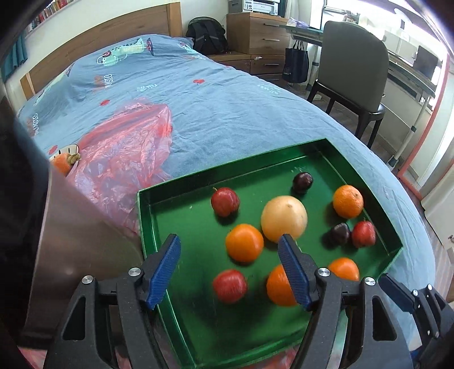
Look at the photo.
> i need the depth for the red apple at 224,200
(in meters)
0.20 meters
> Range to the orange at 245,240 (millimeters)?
162 millimeters
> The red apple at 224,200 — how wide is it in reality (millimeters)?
31 millimeters
